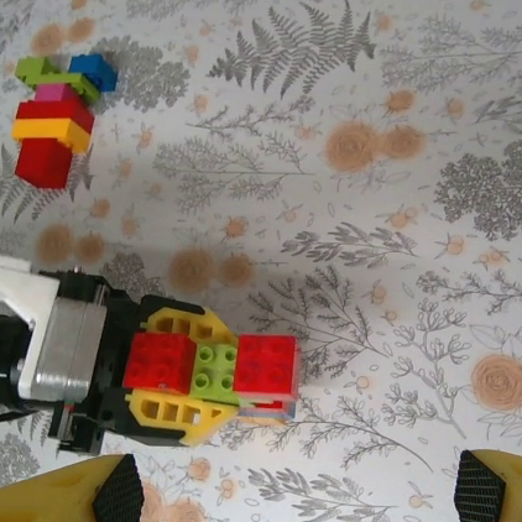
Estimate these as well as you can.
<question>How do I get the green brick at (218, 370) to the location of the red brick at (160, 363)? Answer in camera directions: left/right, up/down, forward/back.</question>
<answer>3.1 centimeters to the left, 0.6 centimeters up, 1.2 centimeters back</answer>
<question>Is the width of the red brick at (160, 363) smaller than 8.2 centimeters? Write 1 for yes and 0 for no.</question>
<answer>1</answer>
